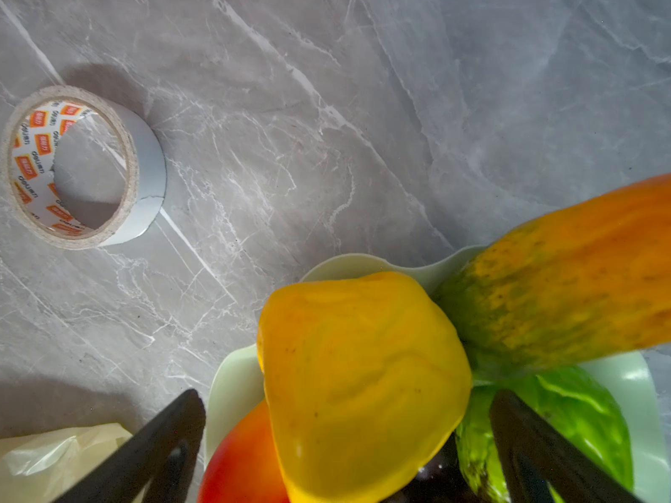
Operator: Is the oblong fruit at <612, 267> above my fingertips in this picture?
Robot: Yes
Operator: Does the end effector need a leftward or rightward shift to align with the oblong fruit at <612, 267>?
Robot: Right
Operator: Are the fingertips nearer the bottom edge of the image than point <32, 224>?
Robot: Yes
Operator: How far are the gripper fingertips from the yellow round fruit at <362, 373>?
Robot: 0.023 m
